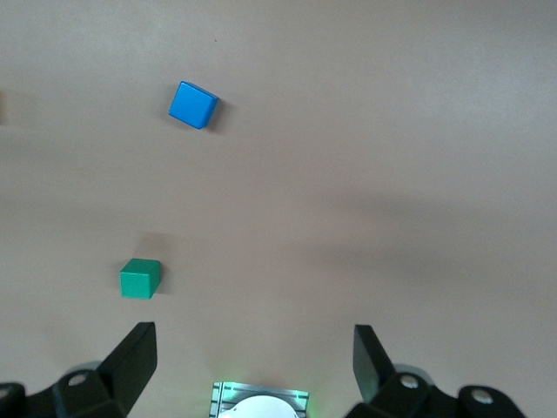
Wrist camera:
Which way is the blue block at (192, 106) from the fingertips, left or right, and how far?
4.3in left
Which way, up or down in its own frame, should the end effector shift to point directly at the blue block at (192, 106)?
up
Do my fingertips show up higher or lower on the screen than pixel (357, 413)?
higher
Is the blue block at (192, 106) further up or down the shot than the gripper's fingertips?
up
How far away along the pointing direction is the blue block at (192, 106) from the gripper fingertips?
12.8in
